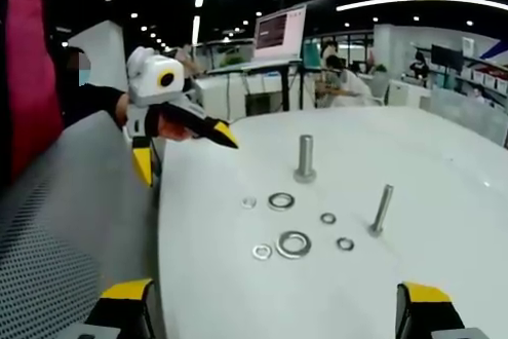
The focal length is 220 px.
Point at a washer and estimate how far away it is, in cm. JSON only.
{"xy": [292, 234], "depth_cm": 23.1}
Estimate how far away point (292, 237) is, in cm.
22.8
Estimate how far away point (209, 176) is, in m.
0.350
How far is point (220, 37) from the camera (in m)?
4.139
